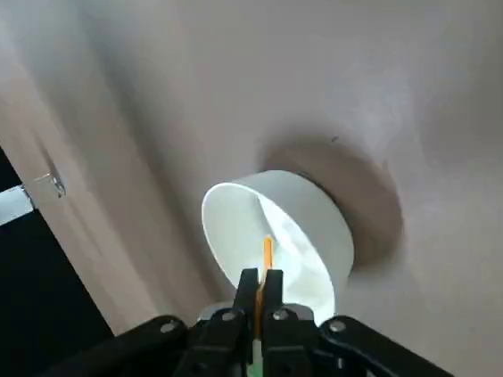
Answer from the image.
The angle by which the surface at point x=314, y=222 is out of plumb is 12 degrees.
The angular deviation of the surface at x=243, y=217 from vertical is 31 degrees.
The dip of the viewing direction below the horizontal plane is 34 degrees.
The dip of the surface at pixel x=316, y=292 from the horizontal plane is 49 degrees.
